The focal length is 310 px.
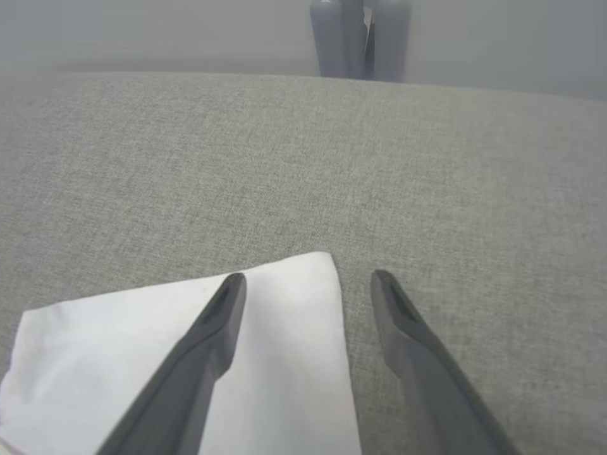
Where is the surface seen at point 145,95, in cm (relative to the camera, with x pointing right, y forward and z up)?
(-9.5, 19.2, 7.9)

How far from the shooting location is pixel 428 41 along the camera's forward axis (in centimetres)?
35.4

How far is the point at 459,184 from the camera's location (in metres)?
0.125

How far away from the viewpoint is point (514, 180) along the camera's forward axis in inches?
4.76

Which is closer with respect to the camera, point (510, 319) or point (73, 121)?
point (510, 319)

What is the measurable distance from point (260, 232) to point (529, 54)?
0.372 metres

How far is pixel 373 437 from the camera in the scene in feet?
0.293

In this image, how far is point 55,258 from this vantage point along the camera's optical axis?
14.1 cm

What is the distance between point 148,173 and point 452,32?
0.344 meters

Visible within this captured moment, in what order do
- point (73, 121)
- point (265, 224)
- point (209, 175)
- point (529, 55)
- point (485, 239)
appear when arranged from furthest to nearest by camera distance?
point (529, 55) > point (73, 121) > point (209, 175) > point (265, 224) > point (485, 239)

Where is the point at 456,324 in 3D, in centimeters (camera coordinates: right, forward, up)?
(4.9, 9.9, -3.1)

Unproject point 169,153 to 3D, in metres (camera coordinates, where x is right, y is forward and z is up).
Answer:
(-0.069, 0.164, 0.038)

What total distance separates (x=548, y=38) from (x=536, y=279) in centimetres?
33.6

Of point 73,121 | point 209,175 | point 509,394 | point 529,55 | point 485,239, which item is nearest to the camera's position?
point 509,394

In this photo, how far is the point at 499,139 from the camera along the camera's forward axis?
0.134 metres

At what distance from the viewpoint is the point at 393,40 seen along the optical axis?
35.8cm

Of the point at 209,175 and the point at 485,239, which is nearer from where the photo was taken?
the point at 485,239

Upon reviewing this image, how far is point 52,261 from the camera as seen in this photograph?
141 millimetres

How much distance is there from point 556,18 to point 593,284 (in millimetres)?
324

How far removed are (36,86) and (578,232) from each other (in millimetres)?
321

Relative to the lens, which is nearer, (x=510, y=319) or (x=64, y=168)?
(x=510, y=319)

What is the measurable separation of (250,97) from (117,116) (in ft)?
0.263

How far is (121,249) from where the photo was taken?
0.137 meters
